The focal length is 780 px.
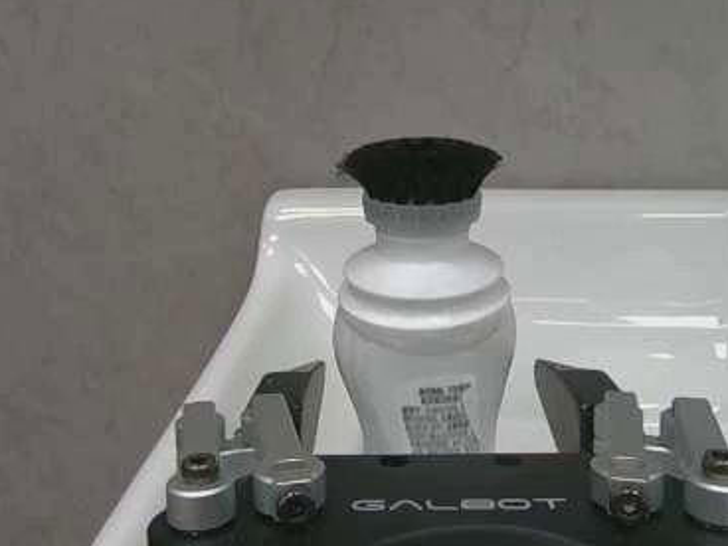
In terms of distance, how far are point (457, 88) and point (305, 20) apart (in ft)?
0.243

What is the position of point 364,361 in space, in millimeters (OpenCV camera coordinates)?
(0, 19, 170)

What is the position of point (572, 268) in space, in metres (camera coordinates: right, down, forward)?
(0.090, -0.002, 0.334)

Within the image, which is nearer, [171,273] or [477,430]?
[477,430]

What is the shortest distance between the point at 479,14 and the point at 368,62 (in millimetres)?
53

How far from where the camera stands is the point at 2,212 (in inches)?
16.27

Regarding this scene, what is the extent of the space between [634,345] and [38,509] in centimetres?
39.1

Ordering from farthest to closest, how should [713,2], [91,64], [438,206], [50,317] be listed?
[50,317], [91,64], [713,2], [438,206]

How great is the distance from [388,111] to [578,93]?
0.085 meters

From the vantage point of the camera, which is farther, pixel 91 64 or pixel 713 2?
pixel 91 64

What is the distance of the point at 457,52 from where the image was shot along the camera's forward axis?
334 millimetres

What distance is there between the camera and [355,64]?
13.53 inches

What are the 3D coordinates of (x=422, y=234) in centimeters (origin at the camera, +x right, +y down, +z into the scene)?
(1.2, -0.8, 16.1)

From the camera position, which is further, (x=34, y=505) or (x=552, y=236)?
(x=34, y=505)

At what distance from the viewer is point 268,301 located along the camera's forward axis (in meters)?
0.324

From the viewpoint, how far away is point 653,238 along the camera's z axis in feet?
1.078

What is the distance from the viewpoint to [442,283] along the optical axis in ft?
0.532

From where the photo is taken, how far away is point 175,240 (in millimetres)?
404

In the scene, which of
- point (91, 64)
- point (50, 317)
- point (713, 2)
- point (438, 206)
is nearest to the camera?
point (438, 206)

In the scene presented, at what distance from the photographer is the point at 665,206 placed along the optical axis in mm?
333

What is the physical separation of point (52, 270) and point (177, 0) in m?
0.167

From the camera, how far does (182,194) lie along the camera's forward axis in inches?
15.38

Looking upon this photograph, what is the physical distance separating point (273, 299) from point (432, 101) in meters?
0.113
